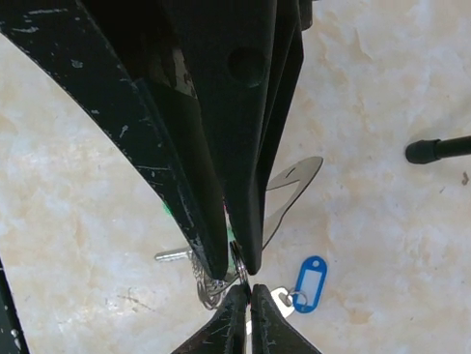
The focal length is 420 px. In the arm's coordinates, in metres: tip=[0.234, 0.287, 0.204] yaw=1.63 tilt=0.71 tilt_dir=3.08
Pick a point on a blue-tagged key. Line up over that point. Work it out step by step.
Blue-tagged key: pixel (314, 266)
Spot straight below the gripper: (229, 222)
Gap right in the image ~ 0.069 m
Gap up in the image ~ -0.037 m
Image right, in the arm's axes = (cos(yaw), sin(yaw)) = (cos(1.63), sin(1.63)) = (-0.059, 0.998)
Image up, in the arm's axes = (-sin(yaw), cos(yaw)) = (-0.998, -0.059)
Move = gap right * image right + gap up * image up = 0.069 * (-0.059, 0.998) + (-0.037) * (-0.998, -0.059) = (0.033, 0.071) m
Target = tip + move = (0.234, 0.287) + (0.033, 0.071) = (0.267, 0.358) m
Length of the move = sqrt(0.033**2 + 0.071**2) = 0.078 m
Lined up before moving (within 0.02 m)? 0.078 >= 0.02, so no
